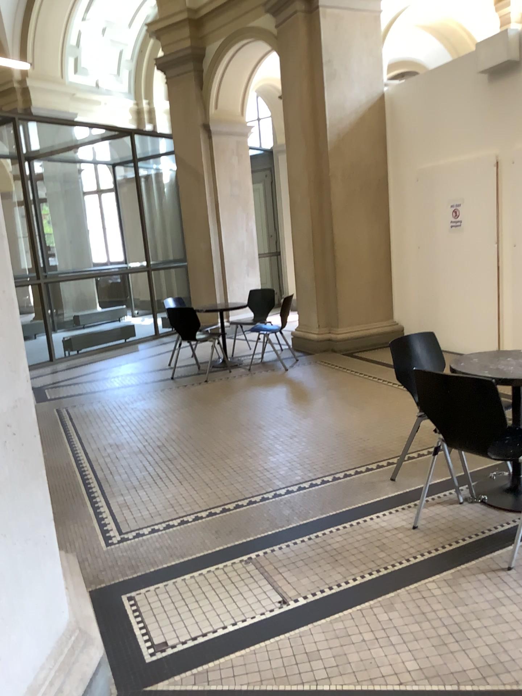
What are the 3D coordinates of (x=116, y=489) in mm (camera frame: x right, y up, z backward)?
(-889, -878, -3531)

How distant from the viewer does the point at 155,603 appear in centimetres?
237

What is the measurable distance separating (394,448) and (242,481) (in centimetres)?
107

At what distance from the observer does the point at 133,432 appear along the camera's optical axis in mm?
4621

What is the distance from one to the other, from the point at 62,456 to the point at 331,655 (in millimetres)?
2695

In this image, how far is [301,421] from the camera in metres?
4.53

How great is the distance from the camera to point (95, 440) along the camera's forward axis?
4.47 metres

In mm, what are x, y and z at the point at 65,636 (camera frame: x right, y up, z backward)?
(-609, -899, -1786)

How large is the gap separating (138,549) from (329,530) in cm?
94

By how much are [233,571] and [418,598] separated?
796 mm

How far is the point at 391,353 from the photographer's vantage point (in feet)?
11.0

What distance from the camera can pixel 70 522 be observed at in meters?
3.12

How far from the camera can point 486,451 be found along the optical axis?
2.51 m

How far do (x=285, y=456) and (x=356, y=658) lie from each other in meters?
1.91

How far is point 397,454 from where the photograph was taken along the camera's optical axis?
3742 mm

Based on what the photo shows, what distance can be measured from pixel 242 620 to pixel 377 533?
853 mm

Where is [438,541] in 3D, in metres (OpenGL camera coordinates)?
(0.81, -0.90, -2.66)

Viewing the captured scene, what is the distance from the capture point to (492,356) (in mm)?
3086

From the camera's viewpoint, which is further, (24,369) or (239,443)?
(239,443)
